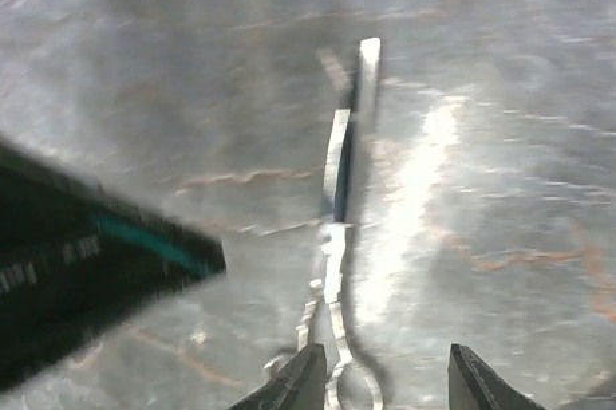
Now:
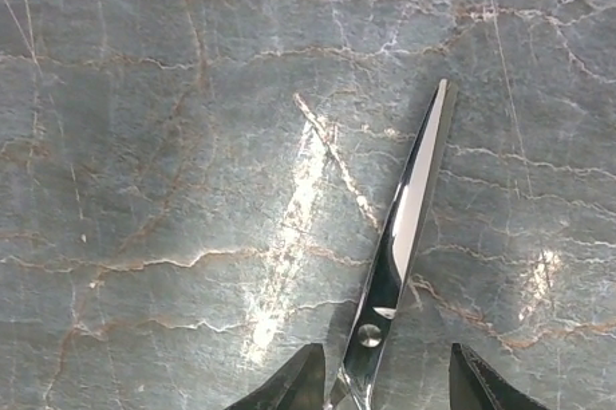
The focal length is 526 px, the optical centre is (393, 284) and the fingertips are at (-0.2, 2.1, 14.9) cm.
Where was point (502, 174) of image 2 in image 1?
[475, 120]
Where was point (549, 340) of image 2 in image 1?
[515, 266]
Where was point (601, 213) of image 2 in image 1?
[561, 157]
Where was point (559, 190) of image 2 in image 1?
[524, 135]
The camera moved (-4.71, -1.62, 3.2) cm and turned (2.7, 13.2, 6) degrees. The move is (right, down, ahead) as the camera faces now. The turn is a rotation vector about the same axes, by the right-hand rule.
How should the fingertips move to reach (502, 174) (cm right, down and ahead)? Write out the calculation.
Same point in image 1: (475, 120)
Lens distortion: small
With the camera's turn undone = (475, 120) rotated by (-2.7, -13.2, -6) degrees = (337, 146)
Disparity in x = 337 - 502 = -165 px
Pixels from centre = 337 - 393 = -56 px
Depth = (focal length * move right - pixels from centre * move ahead) / disparity = (526 * (-4.71) - (-56) * 3.2) / (-165) = (-2477.46 - (-179.2)) / (-165) = -2298.26 / (-165) = 13.9 cm
Right of the camera = (x - centre x) * depth / focal length = (502 - 393) * 13.9 / 526 = 2.9 cm
Down from the camera = (y - centre y) * depth / focal length = (174 - 284) * 13.9 / 526 = -2.9 cm
Offset = (right, down, depth) - fingertips = (2.9, -2.9, 13.9) - (-0.2, 2.1, 14.9) = (3.1, -5.0, -1.0) cm
Between the fingers? no
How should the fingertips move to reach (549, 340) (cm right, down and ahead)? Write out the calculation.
Same point in image 1: (515, 266)
Lens distortion: small
With the camera's turn undone = (515, 266) rotated by (-2.7, -13.2, -6) degrees = (391, 285)
Disparity in x = 391 - 549 = -158 px
Pixels from centre = 391 - 393 = -2 px
Depth = (focal length * move right - pixels from centre * move ahead) / disparity = (526 * (-4.71) - (-2) * 3.2) / (-158) = (-2477.46 - (-6.4)) / (-158) = -2471.06 / (-158) = 15.6 cm
Right of the camera = (x - centre x) * depth / focal length = (549 - 393) * 15.6 / 526 = 4.6 cm
Down from the camera = (y - centre y) * depth / focal length = (340 - 284) * 15.6 / 526 = 1.7 cm
Offset = (right, down, depth) - fingertips = (4.6, 1.7, 15.6) - (-0.2, 2.1, 14.9) = (4.8, -0.4, 0.7) cm
Between the fingers? maybe
